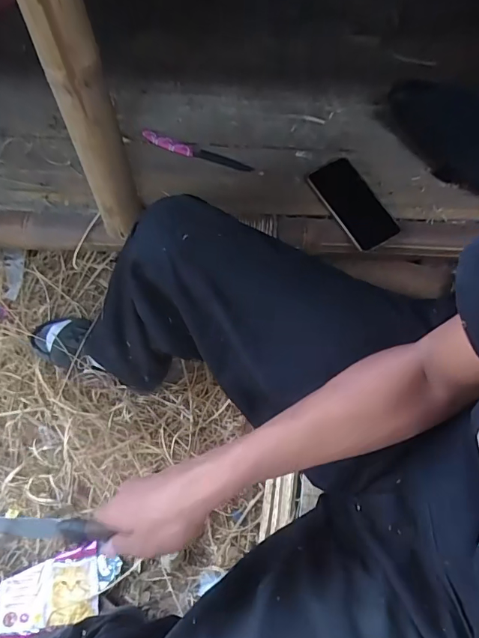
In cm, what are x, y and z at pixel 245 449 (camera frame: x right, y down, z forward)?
(0.5, 10.8, 34.4)

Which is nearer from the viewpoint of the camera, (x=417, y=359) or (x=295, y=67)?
(x=417, y=359)

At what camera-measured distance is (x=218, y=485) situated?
33.4 cm

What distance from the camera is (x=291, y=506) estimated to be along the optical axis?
51.7 cm

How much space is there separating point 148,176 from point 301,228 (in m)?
0.257

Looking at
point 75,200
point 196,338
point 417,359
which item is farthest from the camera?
point 75,200

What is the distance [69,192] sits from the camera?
0.717 m

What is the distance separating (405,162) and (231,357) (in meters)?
0.499

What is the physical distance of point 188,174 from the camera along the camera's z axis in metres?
0.734

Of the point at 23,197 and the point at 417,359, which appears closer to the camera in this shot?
the point at 417,359

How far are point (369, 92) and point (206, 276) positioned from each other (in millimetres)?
553

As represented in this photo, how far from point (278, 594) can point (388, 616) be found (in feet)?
0.299

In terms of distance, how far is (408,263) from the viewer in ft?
2.702

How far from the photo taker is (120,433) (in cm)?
78.3

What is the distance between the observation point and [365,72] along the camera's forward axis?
0.816 metres

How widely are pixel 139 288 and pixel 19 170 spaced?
16.11 inches

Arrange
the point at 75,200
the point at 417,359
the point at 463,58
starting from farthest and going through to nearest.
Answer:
1. the point at 463,58
2. the point at 75,200
3. the point at 417,359

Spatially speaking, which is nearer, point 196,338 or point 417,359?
point 417,359

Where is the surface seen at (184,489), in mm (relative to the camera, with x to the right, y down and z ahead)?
(-44, 136, 331)

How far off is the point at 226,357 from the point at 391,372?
0.186m

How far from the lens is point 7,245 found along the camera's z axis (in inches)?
28.32

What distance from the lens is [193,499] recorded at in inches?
12.97

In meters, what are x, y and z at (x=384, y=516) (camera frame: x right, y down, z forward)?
(0.130, 0.178, 0.374)
